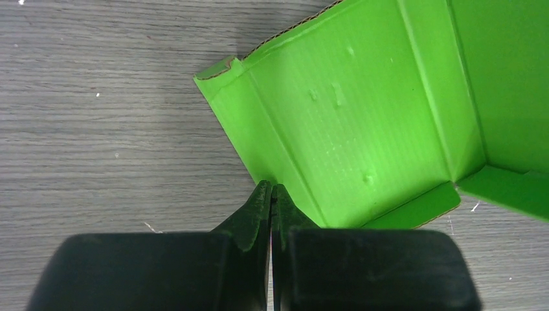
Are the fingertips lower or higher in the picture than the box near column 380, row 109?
Lower

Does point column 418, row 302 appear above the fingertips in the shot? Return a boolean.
False

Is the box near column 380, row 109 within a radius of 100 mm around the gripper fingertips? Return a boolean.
True

